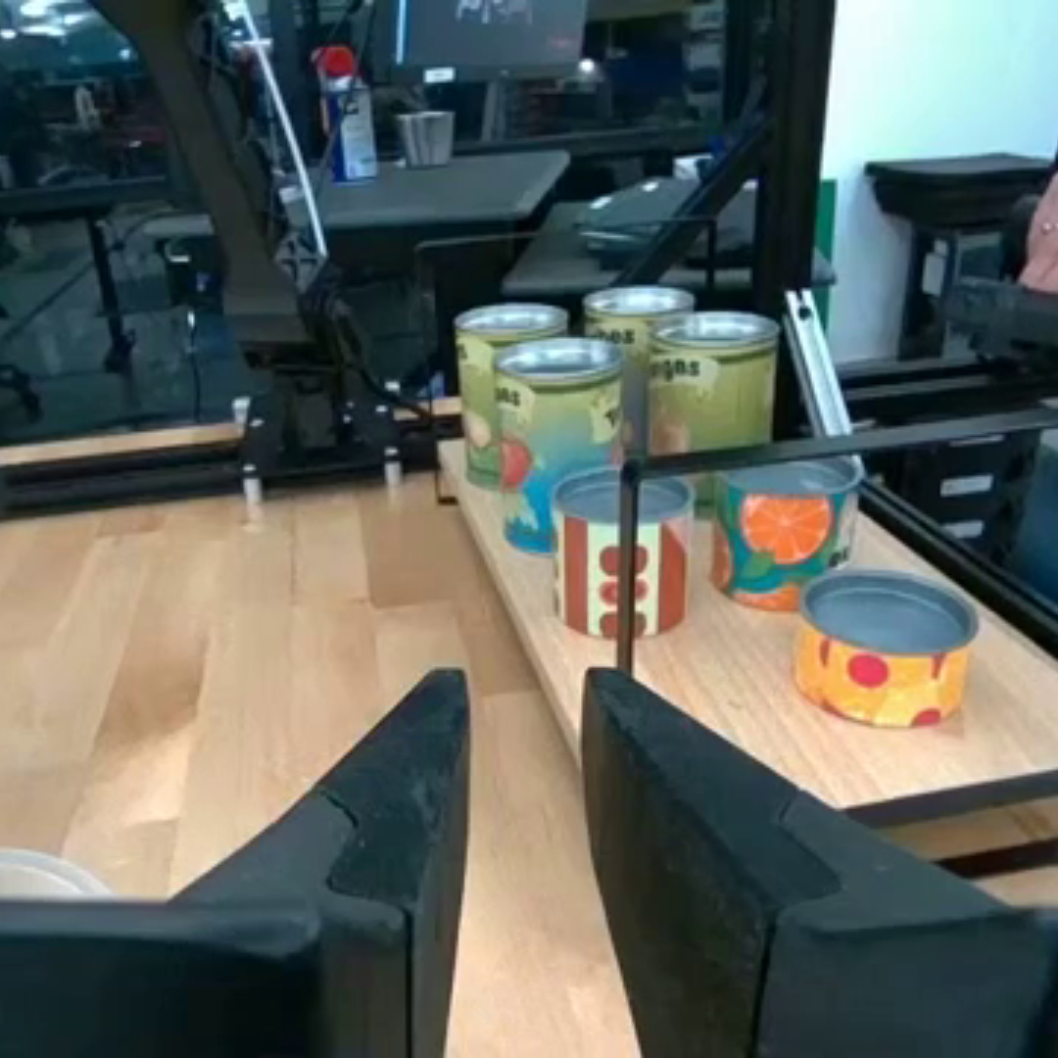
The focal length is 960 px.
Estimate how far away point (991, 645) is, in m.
0.396
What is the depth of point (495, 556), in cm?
51.0
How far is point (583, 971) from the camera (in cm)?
32.2
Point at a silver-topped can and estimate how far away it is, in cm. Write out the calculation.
Pixel: (556, 377)
Endpoints: (504, 446), (621, 446)
Span in pixels = 621 - 504 = 117 px
Real span ≈ 5.9 cm
Depth = focal length · real span / span in pixels = 960 · 5.9 / 117 = 48.4 cm
